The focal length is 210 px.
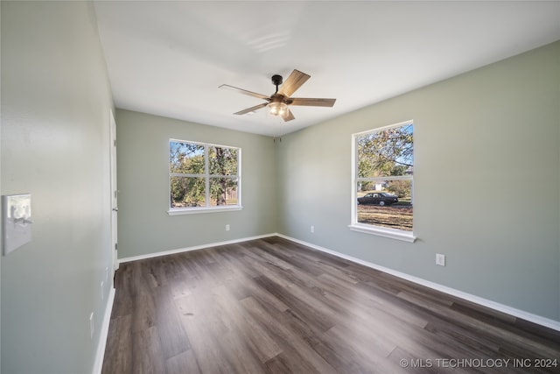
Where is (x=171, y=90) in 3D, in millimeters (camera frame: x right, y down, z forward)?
(-1406, -1242, 2654)

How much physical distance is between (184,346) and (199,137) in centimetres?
337

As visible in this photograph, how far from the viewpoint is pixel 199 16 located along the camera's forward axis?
155 centimetres

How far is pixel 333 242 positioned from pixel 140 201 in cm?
341

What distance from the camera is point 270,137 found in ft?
16.7

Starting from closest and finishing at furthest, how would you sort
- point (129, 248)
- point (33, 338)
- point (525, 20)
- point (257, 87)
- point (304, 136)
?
1. point (33, 338)
2. point (525, 20)
3. point (257, 87)
4. point (129, 248)
5. point (304, 136)

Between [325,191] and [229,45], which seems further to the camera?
[325,191]

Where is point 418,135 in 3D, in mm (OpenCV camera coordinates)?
(1790, -666, 2654)

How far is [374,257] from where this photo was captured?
3.12 m

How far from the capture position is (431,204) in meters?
2.56

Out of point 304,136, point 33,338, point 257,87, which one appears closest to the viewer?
point 33,338

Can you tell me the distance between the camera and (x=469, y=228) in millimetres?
2281

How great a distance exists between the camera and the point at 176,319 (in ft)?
6.40

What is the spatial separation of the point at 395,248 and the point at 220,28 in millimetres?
3227

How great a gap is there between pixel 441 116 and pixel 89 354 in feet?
12.4

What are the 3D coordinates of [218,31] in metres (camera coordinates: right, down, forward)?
(-0.51, -1.28, 1.71)

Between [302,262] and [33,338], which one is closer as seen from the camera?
[33,338]

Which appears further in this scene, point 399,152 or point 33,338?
point 399,152

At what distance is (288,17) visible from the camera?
1567 millimetres

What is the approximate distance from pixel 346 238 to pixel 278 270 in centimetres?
129

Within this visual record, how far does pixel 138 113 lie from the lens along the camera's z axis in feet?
11.2

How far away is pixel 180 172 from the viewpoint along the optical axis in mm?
3902

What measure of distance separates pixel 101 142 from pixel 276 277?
2.44 m
